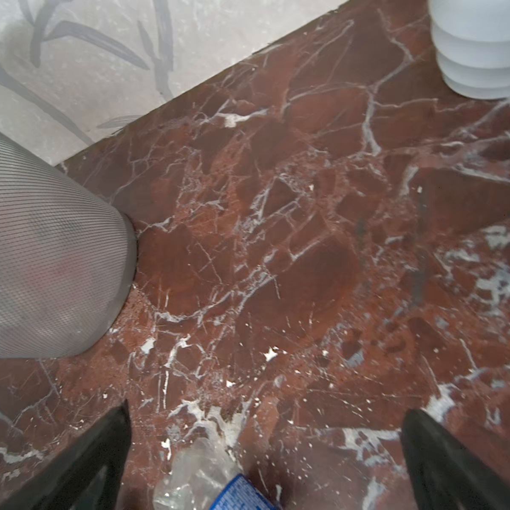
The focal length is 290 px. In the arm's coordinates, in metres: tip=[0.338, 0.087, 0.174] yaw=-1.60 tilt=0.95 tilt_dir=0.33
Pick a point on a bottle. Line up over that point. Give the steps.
Bottle: pixel (205, 482)
Where the gripper would land: (350, 400)
Error right in the picture ≈ -0.101 m
Error up in the picture ≈ -0.050 m
Picture right, in the arm's axes = (cos(yaw), sin(yaw)) = (cos(-1.60), sin(-1.60)) = (-0.029, -1.000)
Picture up, in the arm's axes = (-sin(yaw), cos(yaw)) = (1.000, -0.029)
Move = error right × picture right + error up × picture up = -0.101 × (-0.029, -1.000) + (-0.050) × (1.000, -0.029) = (-0.047, 0.102) m
New position = tip + move = (0.338, 0.087) + (-0.047, 0.102) = (0.291, 0.189) m
Length of the move = √((-0.047)² + 0.102²) = 0.112 m
Lined up before the move (within 0.02 m)? 0.112 ≥ 0.02, so no
